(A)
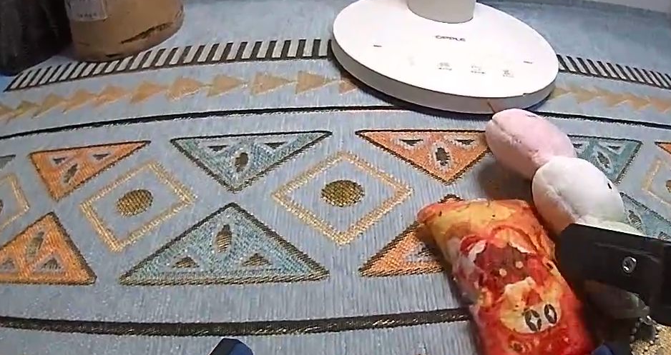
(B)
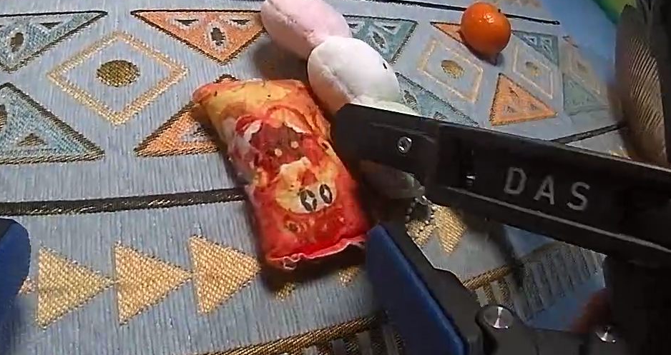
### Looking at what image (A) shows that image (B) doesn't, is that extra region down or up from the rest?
up

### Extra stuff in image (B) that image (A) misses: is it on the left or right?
right

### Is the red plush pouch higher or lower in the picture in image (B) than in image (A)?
higher

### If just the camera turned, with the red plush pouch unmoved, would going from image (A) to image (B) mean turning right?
yes

